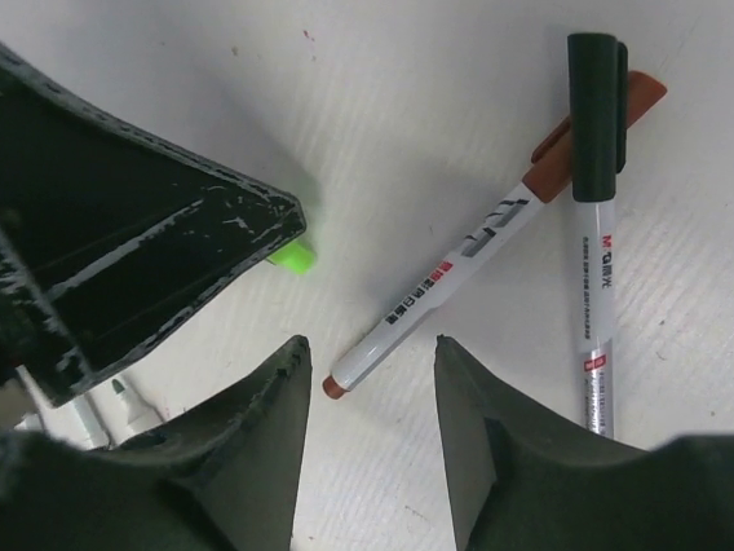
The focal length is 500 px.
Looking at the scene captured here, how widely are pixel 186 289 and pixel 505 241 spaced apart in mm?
94

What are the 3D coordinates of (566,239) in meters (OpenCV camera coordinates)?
(0.062, -0.011, 0.155)

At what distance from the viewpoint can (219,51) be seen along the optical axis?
0.177 metres

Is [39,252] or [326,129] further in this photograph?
[326,129]

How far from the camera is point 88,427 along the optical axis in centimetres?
22.9

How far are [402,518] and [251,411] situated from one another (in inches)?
5.23

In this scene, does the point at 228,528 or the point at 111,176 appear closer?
the point at 228,528

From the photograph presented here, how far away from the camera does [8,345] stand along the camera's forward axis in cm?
10.0

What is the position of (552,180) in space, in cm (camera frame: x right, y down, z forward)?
(5.4, -2.7, 14.5)

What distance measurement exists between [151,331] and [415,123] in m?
0.100

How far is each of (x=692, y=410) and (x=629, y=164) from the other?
8.0 cm

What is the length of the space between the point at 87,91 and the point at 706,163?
21.7 cm

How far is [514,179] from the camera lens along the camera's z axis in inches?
6.15

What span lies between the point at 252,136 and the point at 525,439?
0.473 feet

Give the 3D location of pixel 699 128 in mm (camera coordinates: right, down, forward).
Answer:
(93, -41, 138)

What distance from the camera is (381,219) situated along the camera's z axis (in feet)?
0.565

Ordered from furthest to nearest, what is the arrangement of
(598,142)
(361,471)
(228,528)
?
(361,471)
(598,142)
(228,528)

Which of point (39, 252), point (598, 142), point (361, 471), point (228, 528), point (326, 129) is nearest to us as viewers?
point (228, 528)

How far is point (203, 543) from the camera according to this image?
0.062m

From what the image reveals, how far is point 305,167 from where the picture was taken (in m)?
0.177

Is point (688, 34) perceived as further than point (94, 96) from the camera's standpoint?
No

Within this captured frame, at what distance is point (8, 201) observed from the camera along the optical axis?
3.94 inches

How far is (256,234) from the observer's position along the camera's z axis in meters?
0.150
